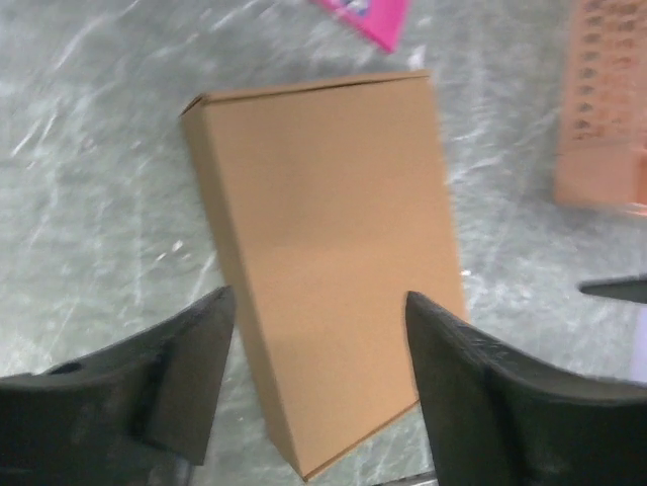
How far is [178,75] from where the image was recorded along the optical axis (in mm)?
266

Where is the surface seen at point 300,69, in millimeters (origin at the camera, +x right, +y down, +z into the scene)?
(-17, -140, 313)

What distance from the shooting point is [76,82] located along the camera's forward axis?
0.774 feet

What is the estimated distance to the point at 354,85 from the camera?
26.6 centimetres

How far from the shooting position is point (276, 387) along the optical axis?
256 mm

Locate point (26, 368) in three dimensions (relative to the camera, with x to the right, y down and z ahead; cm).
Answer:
(-17.8, 7.3, 23.5)

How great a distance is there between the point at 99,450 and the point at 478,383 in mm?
70

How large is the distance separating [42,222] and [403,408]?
0.28m

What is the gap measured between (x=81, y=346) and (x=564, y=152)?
1.849ft

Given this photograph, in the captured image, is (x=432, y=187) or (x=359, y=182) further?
(x=432, y=187)

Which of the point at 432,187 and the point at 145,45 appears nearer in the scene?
the point at 145,45

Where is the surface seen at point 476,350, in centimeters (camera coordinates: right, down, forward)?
(3.5, 2.4, 8.9)

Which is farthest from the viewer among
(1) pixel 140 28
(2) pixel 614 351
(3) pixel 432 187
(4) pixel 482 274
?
(2) pixel 614 351

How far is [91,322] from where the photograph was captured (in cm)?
25.1

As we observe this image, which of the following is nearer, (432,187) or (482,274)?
(432,187)

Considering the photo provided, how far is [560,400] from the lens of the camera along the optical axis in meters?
0.05

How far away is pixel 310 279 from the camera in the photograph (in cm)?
26.1

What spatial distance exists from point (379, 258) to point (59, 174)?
0.21 meters

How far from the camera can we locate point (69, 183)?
238mm

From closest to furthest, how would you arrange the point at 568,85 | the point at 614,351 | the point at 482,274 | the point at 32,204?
1. the point at 32,204
2. the point at 482,274
3. the point at 568,85
4. the point at 614,351

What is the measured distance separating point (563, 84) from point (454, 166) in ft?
0.78

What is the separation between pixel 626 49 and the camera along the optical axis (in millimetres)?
455

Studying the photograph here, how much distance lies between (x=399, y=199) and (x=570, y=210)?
0.38 m
